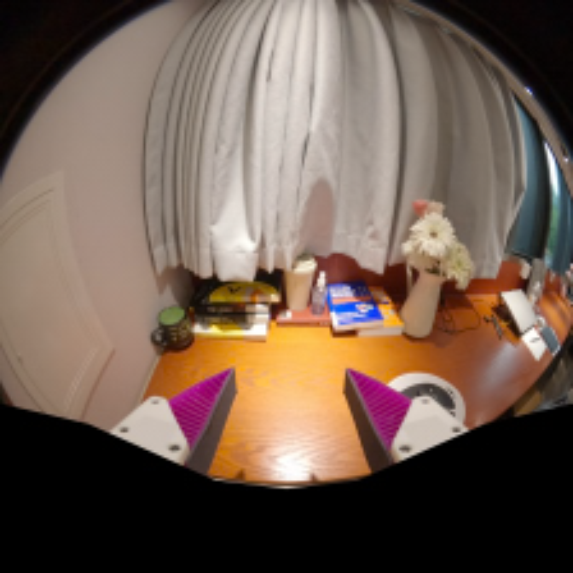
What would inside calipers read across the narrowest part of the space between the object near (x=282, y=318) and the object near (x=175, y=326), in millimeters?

237 millimetres

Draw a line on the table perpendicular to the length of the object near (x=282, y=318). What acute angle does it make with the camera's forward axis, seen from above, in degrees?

3°

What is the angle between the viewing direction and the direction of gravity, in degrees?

58°

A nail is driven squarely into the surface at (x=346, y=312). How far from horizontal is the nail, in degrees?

83°

